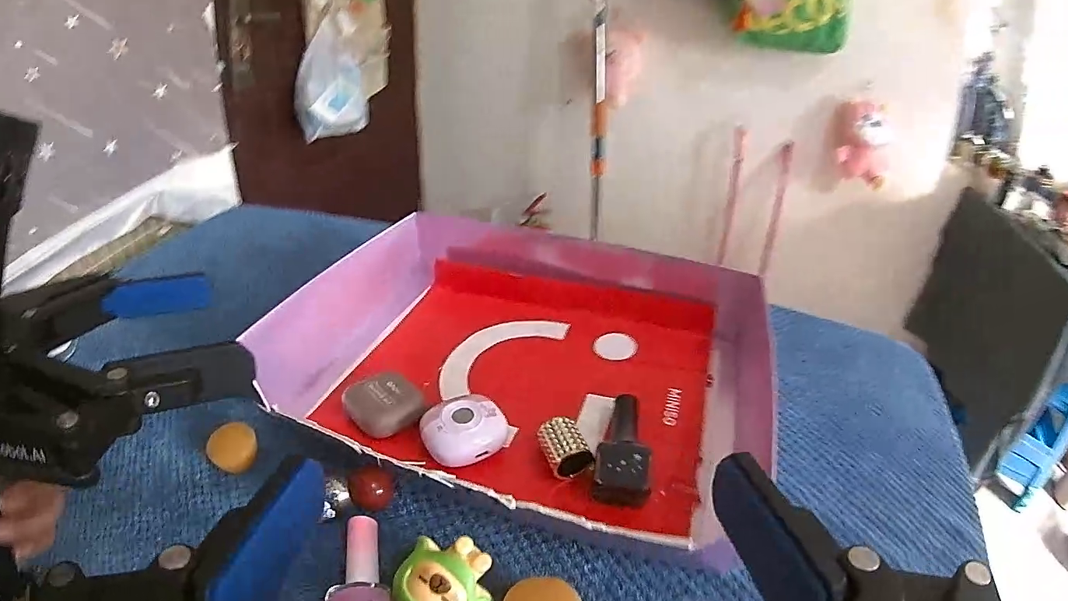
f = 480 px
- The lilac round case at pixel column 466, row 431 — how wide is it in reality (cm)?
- Close to 5.1 cm.
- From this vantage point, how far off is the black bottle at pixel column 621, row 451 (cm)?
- Its depth is about 26.7 cm.
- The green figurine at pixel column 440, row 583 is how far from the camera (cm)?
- It's 19.0 cm away.
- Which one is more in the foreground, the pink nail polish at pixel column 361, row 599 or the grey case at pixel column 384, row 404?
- Should be the pink nail polish.
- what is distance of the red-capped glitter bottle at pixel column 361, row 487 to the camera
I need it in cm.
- Roughly 24.6 cm.
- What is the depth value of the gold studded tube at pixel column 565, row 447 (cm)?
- 26.9 cm or so.
